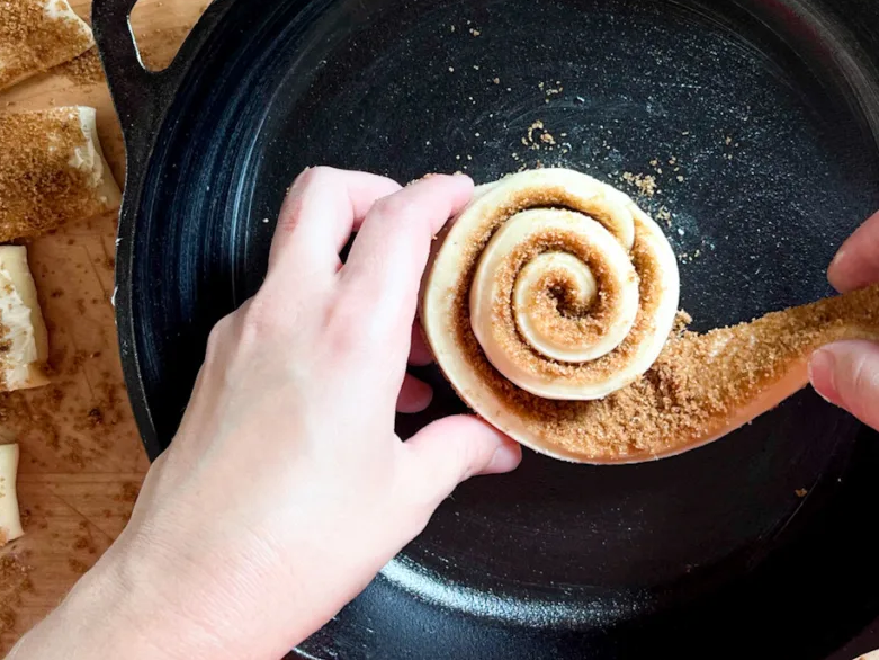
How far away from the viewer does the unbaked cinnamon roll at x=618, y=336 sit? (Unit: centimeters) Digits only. 43.6
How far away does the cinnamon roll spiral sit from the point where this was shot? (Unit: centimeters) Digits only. 43.4
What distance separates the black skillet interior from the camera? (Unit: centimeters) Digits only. 49.4
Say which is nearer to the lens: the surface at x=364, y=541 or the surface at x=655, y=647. surface at x=364, y=541
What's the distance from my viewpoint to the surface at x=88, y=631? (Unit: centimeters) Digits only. 37.8
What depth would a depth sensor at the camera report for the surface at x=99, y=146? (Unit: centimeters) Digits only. 49.7
